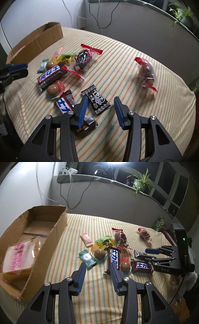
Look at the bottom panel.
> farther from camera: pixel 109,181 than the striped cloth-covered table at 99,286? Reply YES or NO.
YES.
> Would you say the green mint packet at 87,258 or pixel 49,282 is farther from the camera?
The green mint packet at 87,258.
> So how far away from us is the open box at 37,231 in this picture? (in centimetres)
Approx. 18.6 cm.
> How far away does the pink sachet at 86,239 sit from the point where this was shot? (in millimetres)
Approx. 213 mm.
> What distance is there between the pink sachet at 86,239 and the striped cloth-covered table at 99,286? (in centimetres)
Approx. 13.0 cm.
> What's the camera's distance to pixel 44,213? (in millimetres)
Approx. 212 mm.
